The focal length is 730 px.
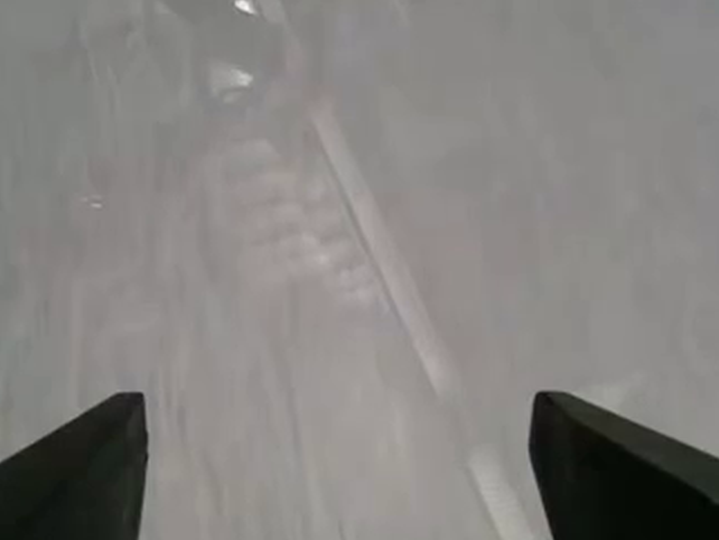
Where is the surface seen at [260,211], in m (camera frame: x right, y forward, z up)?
(-0.032, 0.233, 0.019)

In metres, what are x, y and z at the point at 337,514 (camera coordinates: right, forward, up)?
(-0.006, 0.181, -0.061)

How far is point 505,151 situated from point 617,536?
0.174 metres

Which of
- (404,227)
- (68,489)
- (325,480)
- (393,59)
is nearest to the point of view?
(68,489)

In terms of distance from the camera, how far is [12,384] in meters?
0.198

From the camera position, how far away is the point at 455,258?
22.4cm

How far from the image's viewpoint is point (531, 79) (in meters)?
0.264

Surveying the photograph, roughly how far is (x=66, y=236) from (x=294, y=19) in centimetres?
12.2

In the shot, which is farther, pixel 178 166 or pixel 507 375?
pixel 178 166

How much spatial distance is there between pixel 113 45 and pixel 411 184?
13.1cm

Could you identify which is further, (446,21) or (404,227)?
(446,21)

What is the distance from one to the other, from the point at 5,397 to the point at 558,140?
0.623 feet

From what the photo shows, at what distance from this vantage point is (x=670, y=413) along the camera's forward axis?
0.650 feet

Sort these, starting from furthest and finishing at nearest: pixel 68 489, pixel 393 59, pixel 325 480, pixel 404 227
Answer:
pixel 393 59 > pixel 404 227 > pixel 325 480 > pixel 68 489

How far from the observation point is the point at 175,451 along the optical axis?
18.9 centimetres

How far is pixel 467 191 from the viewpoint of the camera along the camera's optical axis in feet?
0.779

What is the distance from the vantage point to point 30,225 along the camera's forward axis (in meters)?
0.229

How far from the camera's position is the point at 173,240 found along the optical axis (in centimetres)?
22.6

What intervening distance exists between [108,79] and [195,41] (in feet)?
0.119

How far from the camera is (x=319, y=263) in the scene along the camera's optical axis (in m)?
0.222

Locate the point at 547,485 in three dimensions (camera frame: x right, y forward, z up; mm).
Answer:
(26, 105, -30)

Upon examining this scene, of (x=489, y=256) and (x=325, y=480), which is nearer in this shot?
(x=325, y=480)

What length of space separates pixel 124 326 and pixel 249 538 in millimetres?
73
